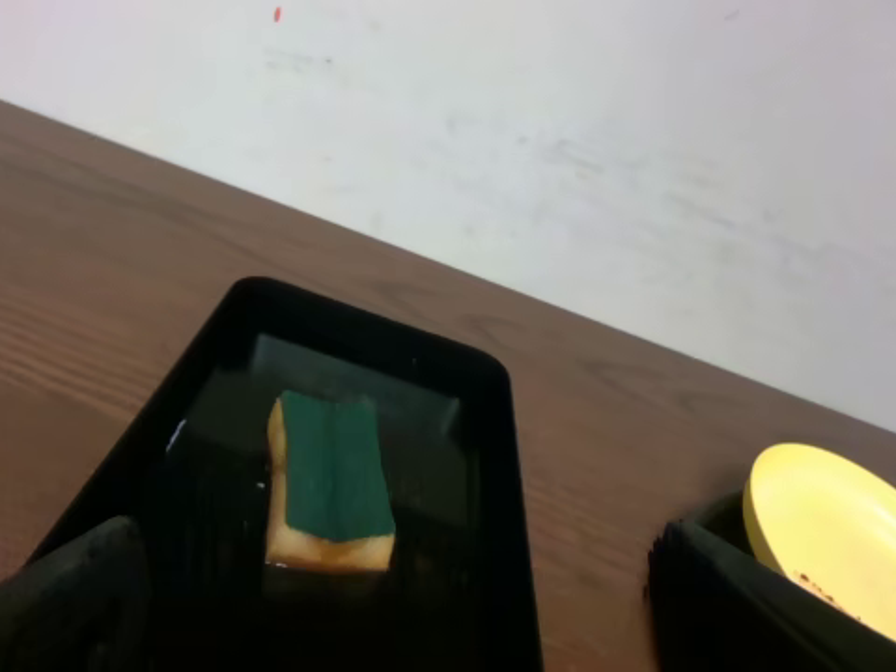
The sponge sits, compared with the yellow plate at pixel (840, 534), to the left in the photo.
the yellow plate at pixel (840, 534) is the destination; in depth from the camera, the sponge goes farther
